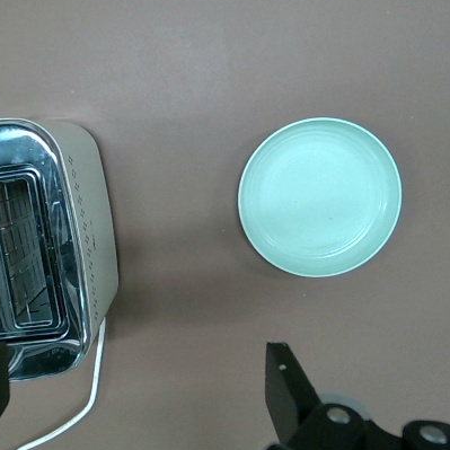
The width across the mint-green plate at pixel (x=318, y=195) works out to 19.9 cm.
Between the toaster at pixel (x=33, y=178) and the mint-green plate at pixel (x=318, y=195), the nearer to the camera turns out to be the toaster.
